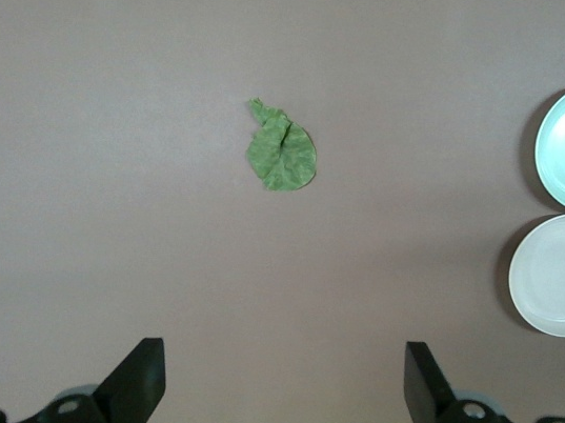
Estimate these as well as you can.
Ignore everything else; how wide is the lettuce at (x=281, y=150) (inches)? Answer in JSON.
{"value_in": 3.8}
